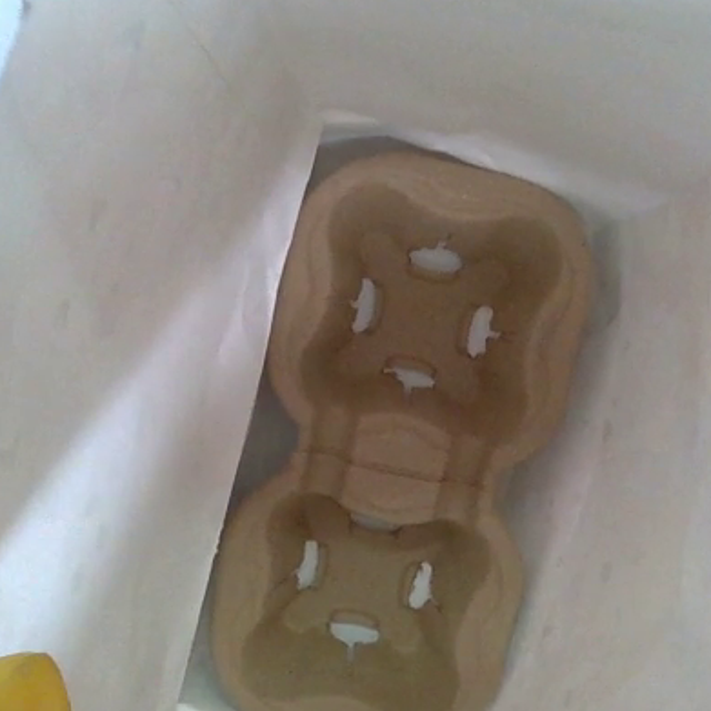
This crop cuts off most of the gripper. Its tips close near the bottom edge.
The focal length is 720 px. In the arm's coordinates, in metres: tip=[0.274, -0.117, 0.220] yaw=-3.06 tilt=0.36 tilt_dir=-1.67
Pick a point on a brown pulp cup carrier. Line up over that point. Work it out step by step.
Brown pulp cup carrier: at (433, 297)
Spot straight below the gripper: (369, 479)
Offset right in the image ≈ 0.028 m
Offset up in the image ≈ 0.066 m
Image right, in the arm's axes = (cos(yaw), sin(yaw)) = (cos(-3.06), sin(-3.06)) = (-0.997, -0.082)
Image up, in the arm's axes = (-sin(yaw), cos(yaw)) = (0.082, -0.997)
Move = offset right × image right + offset up × image up = 0.028 × (-0.997, -0.082) + 0.066 × (0.082, -0.997) = (-0.023, -0.068) m
New position = tip + move = (0.274, -0.117) + (-0.023, -0.068) = (0.251, -0.185) m
Distance to move = √((-0.023)² + (-0.068)²) = 0.072 m
Lined up to begin with (within 0.02 m)? 0.072 ≥ 0.02, so no
